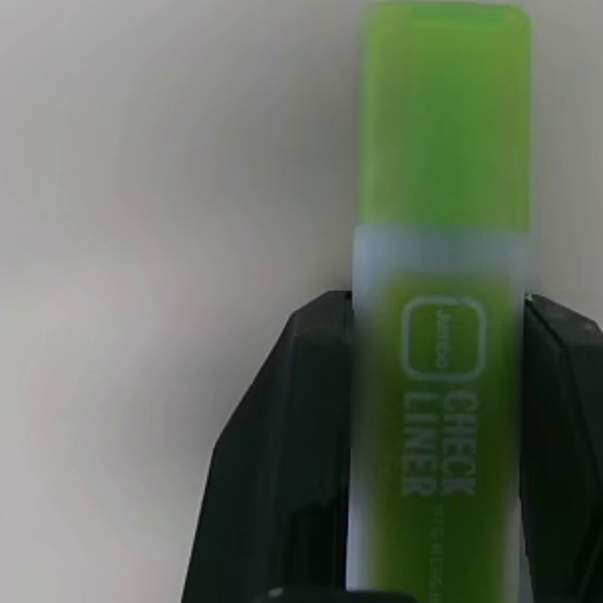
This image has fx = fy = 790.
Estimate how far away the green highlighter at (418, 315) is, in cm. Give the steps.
Real span ≈ 2.2 cm
Opposite edges: (354, 314), (519, 318)
Span in the image = √((519 - 354)² + (318 - 314)²) = 165 px
Depth = focal length × real span / span in the image = 790 × 2.2 / 165 = 10.5 cm
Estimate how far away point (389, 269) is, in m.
0.10
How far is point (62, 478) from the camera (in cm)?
12.4
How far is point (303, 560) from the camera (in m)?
0.07
